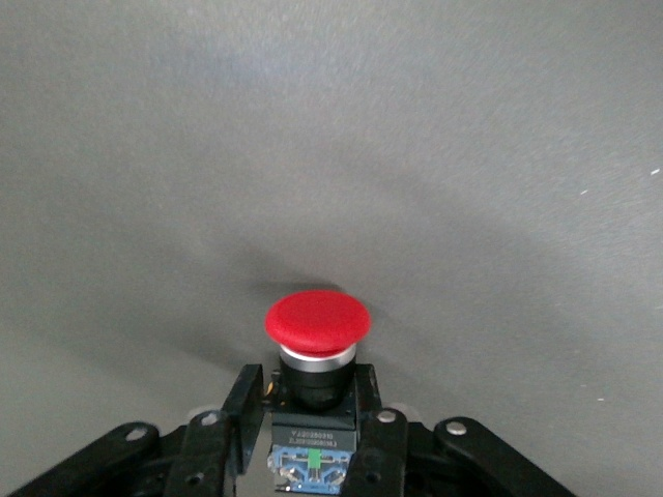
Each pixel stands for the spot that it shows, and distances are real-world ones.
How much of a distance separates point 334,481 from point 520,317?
0.322 feet

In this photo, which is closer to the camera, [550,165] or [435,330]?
[550,165]

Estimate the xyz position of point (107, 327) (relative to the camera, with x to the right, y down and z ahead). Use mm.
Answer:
(-103, 34, 180)

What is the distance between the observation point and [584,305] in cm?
15.7

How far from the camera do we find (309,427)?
152 mm

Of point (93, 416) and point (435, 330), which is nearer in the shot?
point (435, 330)

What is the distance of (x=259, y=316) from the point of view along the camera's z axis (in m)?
0.17

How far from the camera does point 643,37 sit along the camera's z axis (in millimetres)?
130

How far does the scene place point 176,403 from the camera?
0.19 meters

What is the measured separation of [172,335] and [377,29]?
0.15m

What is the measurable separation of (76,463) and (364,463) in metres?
0.07

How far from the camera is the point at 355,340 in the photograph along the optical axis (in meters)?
0.15

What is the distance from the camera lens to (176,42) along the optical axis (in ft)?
0.47

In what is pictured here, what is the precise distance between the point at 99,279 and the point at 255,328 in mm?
71

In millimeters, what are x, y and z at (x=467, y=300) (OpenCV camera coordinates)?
(53, 19, 161)

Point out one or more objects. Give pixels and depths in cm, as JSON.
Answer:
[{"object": "red-capped button", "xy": [318, 320], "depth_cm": 14.6}]

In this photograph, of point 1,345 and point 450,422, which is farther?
point 1,345

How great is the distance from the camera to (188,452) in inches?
3.78
